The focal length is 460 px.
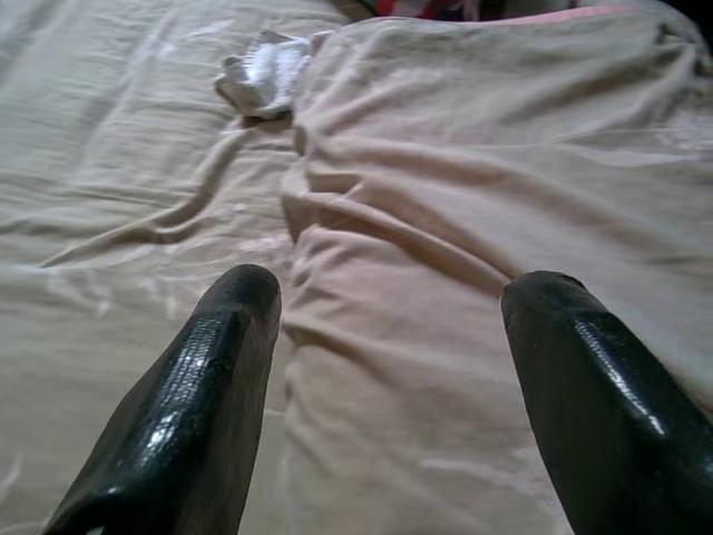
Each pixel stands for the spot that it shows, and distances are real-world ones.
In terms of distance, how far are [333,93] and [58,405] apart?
1.091 ft

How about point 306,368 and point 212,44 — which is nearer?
point 306,368

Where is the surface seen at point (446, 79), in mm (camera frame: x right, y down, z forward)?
(75, -170, 405)

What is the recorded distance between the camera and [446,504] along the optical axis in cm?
20.5

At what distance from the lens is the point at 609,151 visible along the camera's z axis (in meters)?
0.341

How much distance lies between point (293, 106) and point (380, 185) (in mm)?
248

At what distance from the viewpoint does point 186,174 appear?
18.69 inches

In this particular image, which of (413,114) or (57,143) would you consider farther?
(57,143)

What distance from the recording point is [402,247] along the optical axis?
0.962 feet

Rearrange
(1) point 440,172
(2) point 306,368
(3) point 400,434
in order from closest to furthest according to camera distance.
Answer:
(3) point 400,434 → (2) point 306,368 → (1) point 440,172

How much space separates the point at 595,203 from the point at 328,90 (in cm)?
24.7

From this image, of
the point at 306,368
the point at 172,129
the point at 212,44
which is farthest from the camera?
the point at 212,44

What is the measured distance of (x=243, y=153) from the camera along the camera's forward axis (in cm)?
50.0

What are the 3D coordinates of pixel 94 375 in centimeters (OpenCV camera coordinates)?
(-20.6, 8.2, 34.1)

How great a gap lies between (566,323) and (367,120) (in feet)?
1.073

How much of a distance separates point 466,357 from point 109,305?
0.989 ft

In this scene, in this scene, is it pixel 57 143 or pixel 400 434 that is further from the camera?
pixel 57 143

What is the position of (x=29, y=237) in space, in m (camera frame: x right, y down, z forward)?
(-0.309, -0.028, 0.412)

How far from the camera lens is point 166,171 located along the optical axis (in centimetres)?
47.4

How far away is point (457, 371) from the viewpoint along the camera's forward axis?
24.0cm

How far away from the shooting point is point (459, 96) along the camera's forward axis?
1.280 feet

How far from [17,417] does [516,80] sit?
1.565ft

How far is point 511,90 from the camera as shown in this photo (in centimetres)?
39.1
